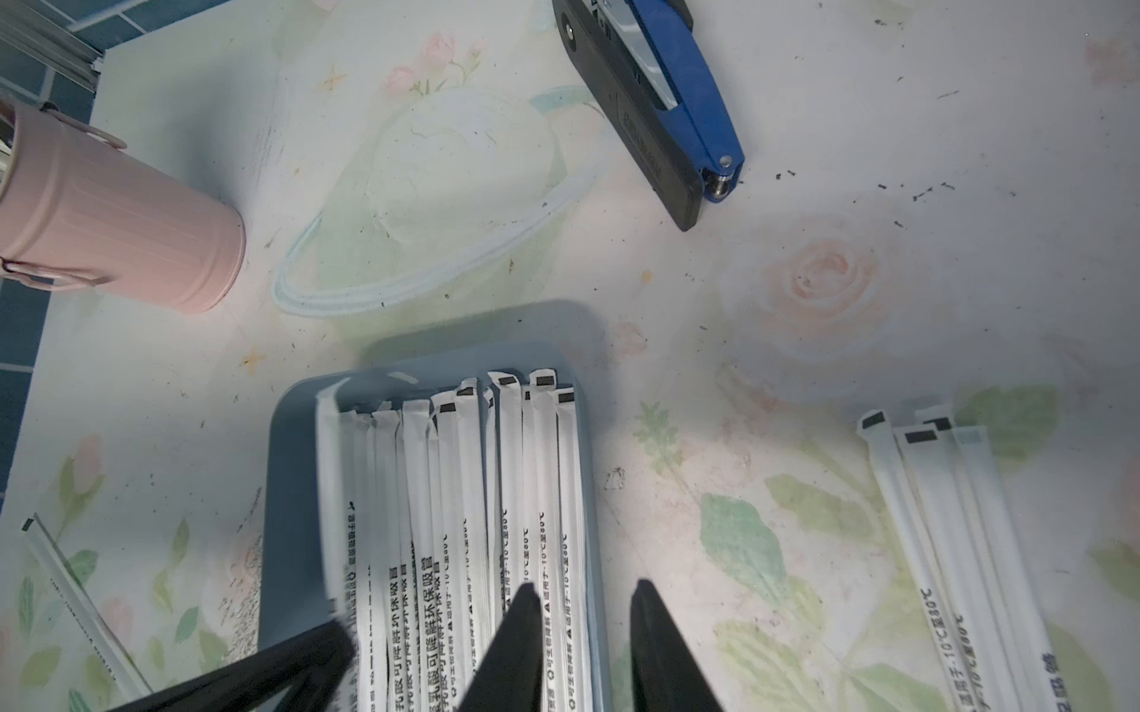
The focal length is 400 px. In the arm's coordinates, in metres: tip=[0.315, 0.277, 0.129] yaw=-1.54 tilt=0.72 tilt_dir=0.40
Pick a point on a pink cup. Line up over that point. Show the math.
Pink cup: pixel (101, 221)
Spot straight below the gripper: (644, 521)
Error right in the picture: about -0.322 m
Error up in the picture: about 0.162 m
Picture right, in the arm's axes = (cos(yaw), sin(yaw)) = (cos(-1.54), sin(-1.54)) = (0.031, -1.000)
Picture up, in the arm's axes = (-sin(yaw), cos(yaw)) = (1.000, 0.031)
Move = error right * picture right + error up * picture up = -0.322 * (0.031, -1.000) + 0.162 * (1.000, 0.031) = (0.152, 0.327) m
Goal = tip + move = (0.315, 0.277) + (0.152, 0.327) = (0.467, 0.604) m
Distance to move = sqrt(0.152^2 + 0.327^2) = 0.361 m
Lined up already (within 0.02 m)? 0.361 >= 0.02, so no
